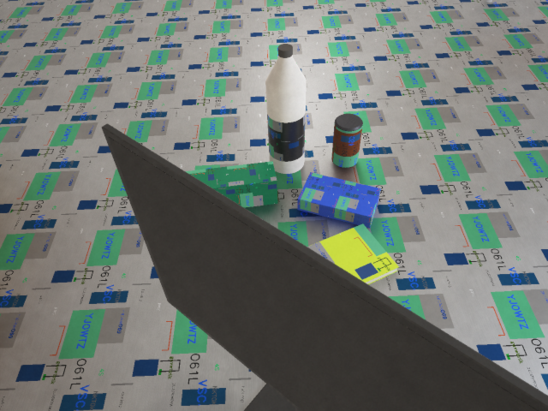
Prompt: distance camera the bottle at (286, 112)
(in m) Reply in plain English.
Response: That's 0.995 metres.

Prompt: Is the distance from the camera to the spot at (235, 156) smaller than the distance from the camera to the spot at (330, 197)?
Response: nope

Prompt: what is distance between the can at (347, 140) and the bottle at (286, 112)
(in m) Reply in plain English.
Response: Close to 0.170 metres.

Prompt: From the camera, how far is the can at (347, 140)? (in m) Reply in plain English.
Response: It's about 1.068 metres away.

